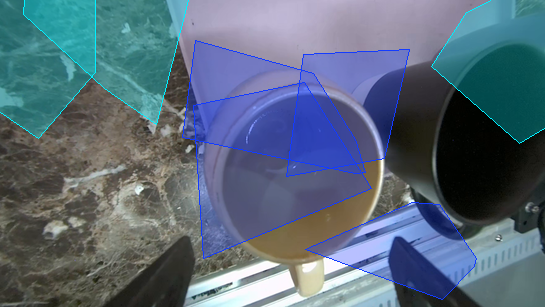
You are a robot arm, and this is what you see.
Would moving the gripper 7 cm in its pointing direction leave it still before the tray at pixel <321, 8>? Yes.
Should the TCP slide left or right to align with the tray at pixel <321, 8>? Right.
